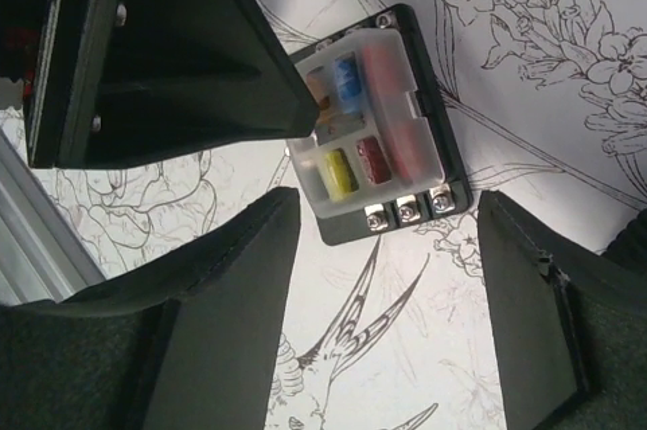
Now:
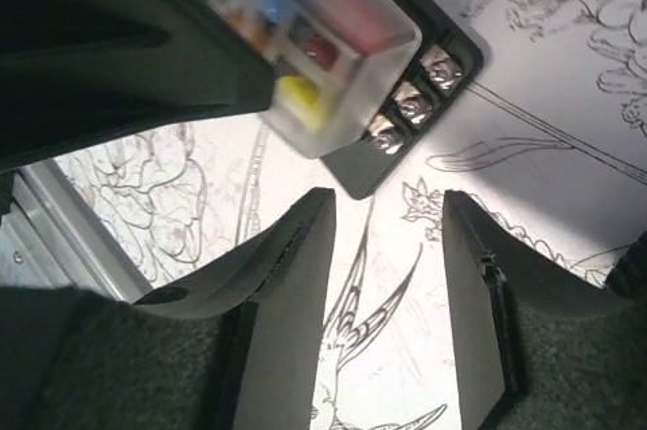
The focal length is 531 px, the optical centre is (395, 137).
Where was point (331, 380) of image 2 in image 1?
[322, 391]
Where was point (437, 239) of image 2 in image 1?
[444, 248]
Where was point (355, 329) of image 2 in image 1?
[355, 337]
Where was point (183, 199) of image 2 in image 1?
[188, 218]
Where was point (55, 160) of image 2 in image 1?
[40, 180]
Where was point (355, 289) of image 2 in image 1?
[360, 298]
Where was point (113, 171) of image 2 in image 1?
[110, 191]
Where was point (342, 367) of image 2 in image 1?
[336, 376]
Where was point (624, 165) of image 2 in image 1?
[602, 185]
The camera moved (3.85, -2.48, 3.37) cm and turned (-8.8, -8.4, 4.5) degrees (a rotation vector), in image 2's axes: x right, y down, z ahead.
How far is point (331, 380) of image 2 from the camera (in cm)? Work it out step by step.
Match in image 1: (322, 391)
Lens distortion: small
With the camera's turn undone = (322, 391) rotated by (8.8, 8.4, -4.5) degrees = (418, 297)
Disparity in x = 418 - 331 = 87 px
Pixels from centre = 418 - 395 = 23 px
Depth = (focal length × move right - pixels from centre × move ahead) / disparity = (531 × 3.85 - 23 × 3.37) / 87 = (2044.35 - 77.51) / 87 = 1966.84 / 87 = 22.6 cm
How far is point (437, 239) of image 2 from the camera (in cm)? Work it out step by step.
Match in image 1: (444, 248)
Lens distortion: small
With the camera's turn undone = (444, 248) rotated by (8.8, 8.4, -4.5) degrees = (528, 159)
Disparity in x = 528 - 437 = 91 px
Pixels from centre = 528 - 395 = 133 px
Depth = (focal length × move right - pixels from centre × move ahead) / disparity = (531 × 3.85 - 133 × 3.37) / 91 = (2044.35 - 448.21) / 91 = 1596.14 / 91 = 17.5 cm
